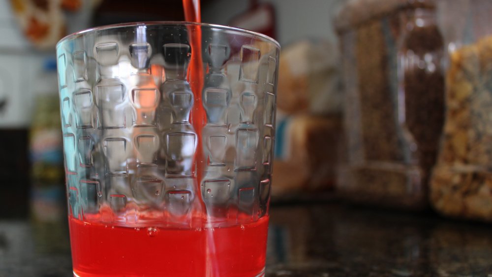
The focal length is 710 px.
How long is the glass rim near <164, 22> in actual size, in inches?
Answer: 3.3 inches.
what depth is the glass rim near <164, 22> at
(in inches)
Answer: 10.3 inches.
